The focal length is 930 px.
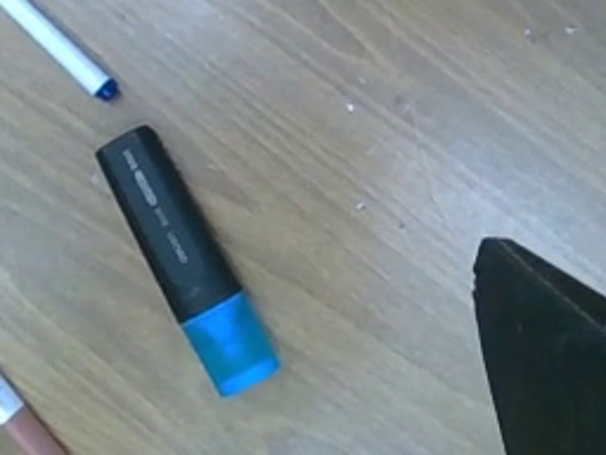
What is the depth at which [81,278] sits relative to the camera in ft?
1.20

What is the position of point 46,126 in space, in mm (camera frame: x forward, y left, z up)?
(361, 102, 40)

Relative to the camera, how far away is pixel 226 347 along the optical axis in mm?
351

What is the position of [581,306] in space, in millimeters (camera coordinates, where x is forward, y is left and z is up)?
(114, -33, -9)

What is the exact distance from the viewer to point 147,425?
0.37 meters

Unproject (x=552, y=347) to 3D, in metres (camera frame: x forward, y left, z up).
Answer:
(0.115, -0.030, -0.014)

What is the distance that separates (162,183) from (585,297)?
0.25 meters

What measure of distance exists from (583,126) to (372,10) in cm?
9.2

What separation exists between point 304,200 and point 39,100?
11.2cm

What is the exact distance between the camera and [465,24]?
0.35 metres

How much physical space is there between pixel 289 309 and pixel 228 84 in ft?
0.30

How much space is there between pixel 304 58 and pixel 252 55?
0.80 inches

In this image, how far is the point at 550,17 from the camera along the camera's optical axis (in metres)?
0.35

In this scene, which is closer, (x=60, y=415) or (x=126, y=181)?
(x=126, y=181)

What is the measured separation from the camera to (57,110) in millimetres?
360

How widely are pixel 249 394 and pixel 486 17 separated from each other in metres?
0.17

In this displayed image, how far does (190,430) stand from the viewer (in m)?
0.37

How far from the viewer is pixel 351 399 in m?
0.37

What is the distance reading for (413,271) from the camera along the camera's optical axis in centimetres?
36.4
